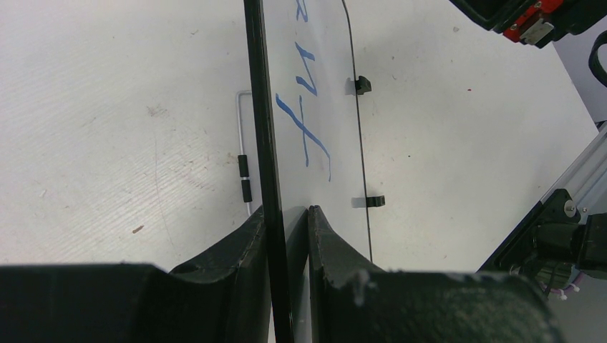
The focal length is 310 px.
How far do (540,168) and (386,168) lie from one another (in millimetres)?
308

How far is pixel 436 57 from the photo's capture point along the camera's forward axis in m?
0.468

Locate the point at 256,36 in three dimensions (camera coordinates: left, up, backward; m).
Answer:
(0.016, 0.051, -0.112)

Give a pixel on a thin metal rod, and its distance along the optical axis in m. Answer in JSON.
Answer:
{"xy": [243, 156], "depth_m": 0.366}

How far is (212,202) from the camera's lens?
1.161 ft

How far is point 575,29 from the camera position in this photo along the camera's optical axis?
0.113m

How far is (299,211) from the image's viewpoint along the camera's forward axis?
0.434ft

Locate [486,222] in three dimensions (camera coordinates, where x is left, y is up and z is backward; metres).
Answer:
(-0.290, -0.074, -0.483)

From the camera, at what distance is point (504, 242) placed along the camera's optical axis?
1.615 ft

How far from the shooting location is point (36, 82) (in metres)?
0.306

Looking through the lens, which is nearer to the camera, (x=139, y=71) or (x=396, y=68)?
(x=139, y=71)

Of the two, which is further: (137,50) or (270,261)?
(137,50)

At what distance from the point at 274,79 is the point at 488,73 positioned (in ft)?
1.670

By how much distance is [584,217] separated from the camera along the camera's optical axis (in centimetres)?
55.5

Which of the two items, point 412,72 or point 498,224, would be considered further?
point 498,224

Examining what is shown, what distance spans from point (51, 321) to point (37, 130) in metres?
0.367

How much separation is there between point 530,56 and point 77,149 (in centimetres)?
68.9

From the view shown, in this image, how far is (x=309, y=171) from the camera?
15.7 cm
